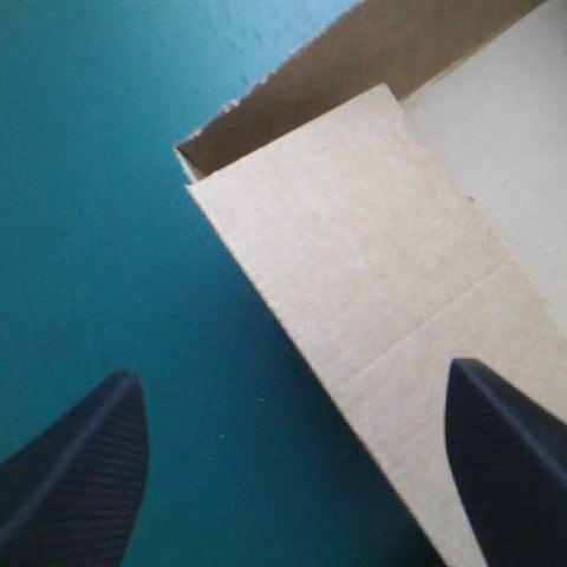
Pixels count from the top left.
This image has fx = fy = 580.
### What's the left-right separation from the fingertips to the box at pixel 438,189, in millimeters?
Right by 61 mm

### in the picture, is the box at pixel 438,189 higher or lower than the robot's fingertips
Higher

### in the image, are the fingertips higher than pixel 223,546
Yes

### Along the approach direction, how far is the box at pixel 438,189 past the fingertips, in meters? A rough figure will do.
0.13 m

